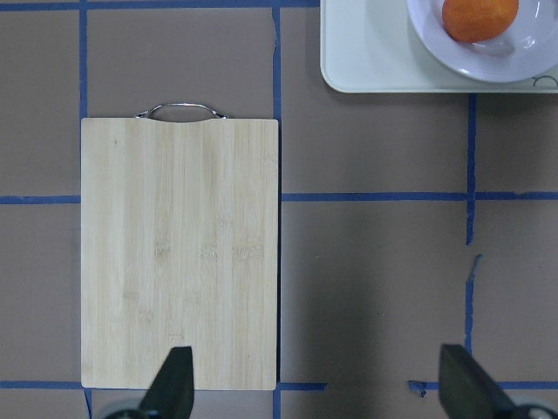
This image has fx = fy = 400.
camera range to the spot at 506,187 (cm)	49.8
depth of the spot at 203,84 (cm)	49.7
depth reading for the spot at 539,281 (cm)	50.0
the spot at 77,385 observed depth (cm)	50.9
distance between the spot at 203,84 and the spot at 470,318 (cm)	43.8
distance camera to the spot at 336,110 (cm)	49.6
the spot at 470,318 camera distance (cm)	50.2
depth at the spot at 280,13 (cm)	49.4
